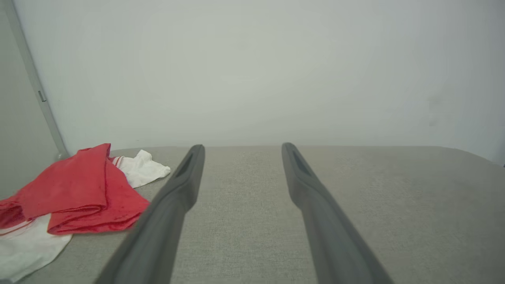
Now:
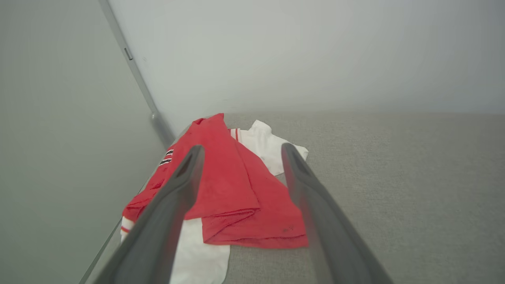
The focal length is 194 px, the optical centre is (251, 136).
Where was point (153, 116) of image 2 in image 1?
[59, 155]
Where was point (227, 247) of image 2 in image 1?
[69, 236]
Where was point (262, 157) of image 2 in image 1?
[126, 173]
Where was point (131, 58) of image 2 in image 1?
[45, 100]
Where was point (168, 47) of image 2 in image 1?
[82, 93]
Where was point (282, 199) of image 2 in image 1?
[128, 199]
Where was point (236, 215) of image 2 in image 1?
[83, 211]
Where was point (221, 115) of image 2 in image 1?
[107, 145]
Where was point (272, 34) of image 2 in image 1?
[173, 88]
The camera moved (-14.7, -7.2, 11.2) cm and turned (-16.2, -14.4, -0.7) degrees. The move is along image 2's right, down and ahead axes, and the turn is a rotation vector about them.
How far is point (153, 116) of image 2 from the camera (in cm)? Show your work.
Match in image 1: (59, 155)
Lens distortion: too large to triangulate
Estimated depth ≈ 68.7 cm
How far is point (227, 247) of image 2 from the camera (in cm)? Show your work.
Match in image 1: (69, 236)
Lens distortion: too large to triangulate
Estimated depth ≈ 21.4 cm
